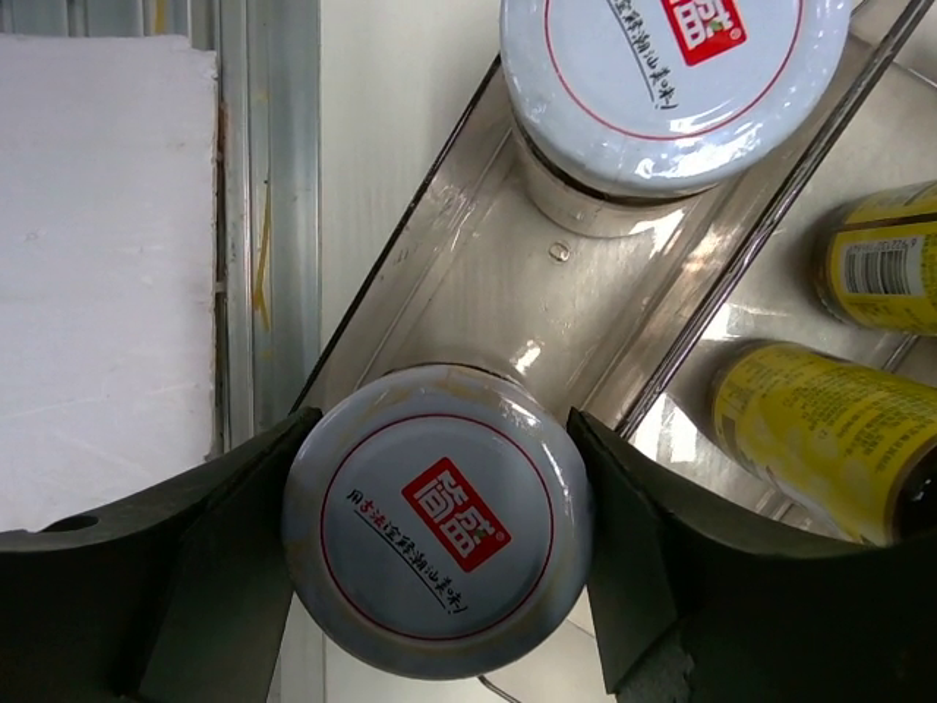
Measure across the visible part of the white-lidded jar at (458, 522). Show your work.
Actual size ≈ 5.7 cm
Endpoints: (283, 522), (590, 522)
Size in pixels = 590 - 283 = 307 px
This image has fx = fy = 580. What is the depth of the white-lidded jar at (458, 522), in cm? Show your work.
Distance = focal length * actual size / size in pixels = 580 * 5.7 / 307 = 10.8 cm
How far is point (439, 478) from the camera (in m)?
0.103
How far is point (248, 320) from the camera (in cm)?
21.6
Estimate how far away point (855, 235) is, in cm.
16.2
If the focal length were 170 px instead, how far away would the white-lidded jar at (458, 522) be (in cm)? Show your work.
Distance = focal length * actual size / size in pixels = 170 * 5.7 / 307 = 3.2 cm
